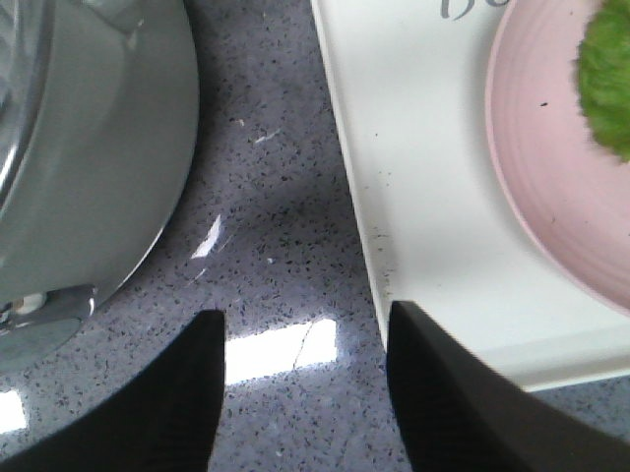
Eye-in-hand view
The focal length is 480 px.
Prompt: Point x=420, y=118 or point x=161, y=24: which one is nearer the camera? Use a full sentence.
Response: Of point x=420, y=118 and point x=161, y=24, the camera is closer to point x=161, y=24.

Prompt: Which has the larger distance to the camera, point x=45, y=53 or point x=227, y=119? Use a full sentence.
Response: Of point x=45, y=53 and point x=227, y=119, the one with the larger depth is point x=227, y=119.

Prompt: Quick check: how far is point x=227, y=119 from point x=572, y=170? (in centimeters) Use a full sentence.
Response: The vector from point x=227, y=119 to point x=572, y=170 has a length of 17.5 cm.

